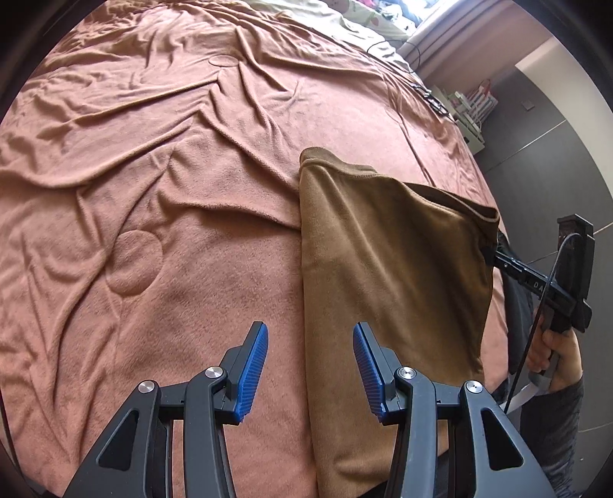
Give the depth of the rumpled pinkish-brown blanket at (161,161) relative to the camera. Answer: 173 millimetres.
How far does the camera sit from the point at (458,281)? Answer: 230 millimetres.
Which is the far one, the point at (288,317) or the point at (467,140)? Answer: I'd go with the point at (467,140).
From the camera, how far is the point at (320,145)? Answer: Roughly 278 millimetres from the viewpoint.
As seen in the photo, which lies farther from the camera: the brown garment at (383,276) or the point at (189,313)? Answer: The brown garment at (383,276) is the farther one.
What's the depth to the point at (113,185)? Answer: Its depth is about 147 millimetres.
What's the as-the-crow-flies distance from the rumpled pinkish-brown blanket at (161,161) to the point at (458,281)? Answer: Looks like 330 millimetres.
